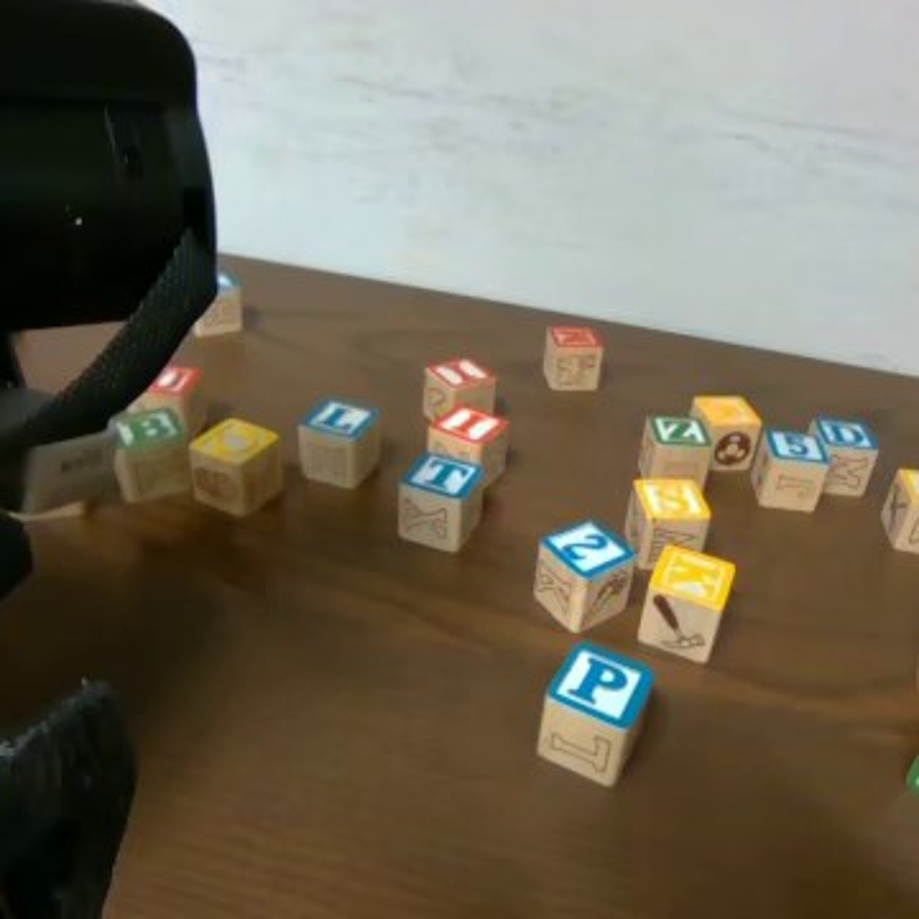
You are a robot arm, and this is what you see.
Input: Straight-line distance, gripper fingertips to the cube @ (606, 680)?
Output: Around 18.9 cm.
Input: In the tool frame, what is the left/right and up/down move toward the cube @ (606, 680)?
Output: 2.0 cm right, 11.3 cm down.
